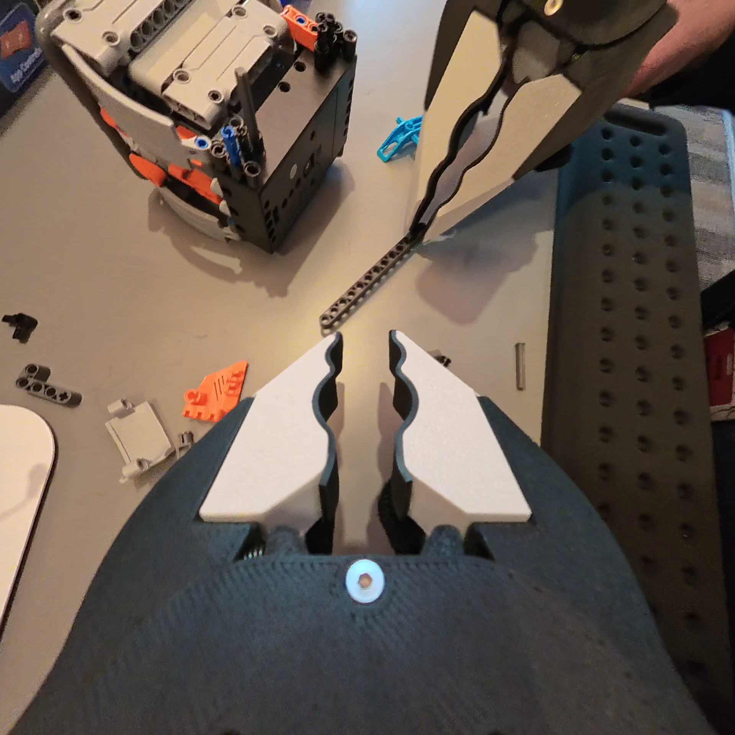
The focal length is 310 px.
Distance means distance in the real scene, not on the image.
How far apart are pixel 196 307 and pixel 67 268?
86 mm

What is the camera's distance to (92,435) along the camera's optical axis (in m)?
0.175

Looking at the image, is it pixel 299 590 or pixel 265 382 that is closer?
pixel 299 590

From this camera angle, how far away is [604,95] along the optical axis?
5.45 inches

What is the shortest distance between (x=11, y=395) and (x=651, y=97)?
1.456 feet

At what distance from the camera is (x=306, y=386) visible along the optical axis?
0.098 m

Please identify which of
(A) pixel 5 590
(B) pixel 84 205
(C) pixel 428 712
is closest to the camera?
(C) pixel 428 712

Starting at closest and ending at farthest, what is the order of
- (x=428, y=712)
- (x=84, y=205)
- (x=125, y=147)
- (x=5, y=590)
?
(x=428, y=712) → (x=5, y=590) → (x=125, y=147) → (x=84, y=205)

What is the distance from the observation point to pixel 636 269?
0.213 m

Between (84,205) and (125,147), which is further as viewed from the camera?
(84,205)

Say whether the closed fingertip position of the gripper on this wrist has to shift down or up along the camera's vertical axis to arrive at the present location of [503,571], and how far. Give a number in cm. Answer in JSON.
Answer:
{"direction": "down", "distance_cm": 4.9}

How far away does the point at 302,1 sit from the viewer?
278 mm

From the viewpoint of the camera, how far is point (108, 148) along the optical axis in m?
0.222

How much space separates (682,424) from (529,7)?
0.231m

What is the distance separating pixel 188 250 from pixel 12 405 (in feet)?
0.431

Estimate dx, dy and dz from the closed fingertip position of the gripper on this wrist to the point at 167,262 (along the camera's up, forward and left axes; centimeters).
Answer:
(5.4, 5.3, 13.3)

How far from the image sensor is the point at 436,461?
7.4 cm

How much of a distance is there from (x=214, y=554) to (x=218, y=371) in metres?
0.152

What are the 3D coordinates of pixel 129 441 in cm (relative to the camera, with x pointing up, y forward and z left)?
(-4.2, 17.3, 13.4)

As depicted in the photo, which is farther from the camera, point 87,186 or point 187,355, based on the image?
point 87,186

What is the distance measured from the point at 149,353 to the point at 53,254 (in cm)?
9.5

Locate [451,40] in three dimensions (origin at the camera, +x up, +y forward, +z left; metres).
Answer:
(0.161, 0.152, -0.042)

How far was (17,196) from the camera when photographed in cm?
20.7

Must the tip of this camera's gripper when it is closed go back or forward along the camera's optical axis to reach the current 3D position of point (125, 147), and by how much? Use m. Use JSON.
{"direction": "forward", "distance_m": 0.027}

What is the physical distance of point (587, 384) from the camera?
0.190 metres

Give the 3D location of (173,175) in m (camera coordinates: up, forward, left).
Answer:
(0.118, 0.191, 0.120)

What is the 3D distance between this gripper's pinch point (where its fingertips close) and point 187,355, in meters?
0.119
